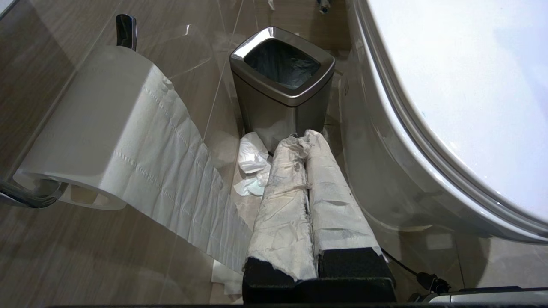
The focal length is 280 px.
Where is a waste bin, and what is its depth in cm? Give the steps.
Location: (282, 67)
Edges: (238, 97), (332, 75)
Span in the image = √((332 − 238)² + (97 − 75)²) = 97 px
Real span ≈ 24.2 cm
Depth = focal length × real span ÷ span in the image = 280 × 24.2 ÷ 97 = 69.9 cm
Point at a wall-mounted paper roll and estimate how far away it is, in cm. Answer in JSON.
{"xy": [118, 146], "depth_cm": 16.7}
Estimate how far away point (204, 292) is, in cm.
62.2
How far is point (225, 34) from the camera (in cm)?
68.3
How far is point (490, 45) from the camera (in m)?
0.418
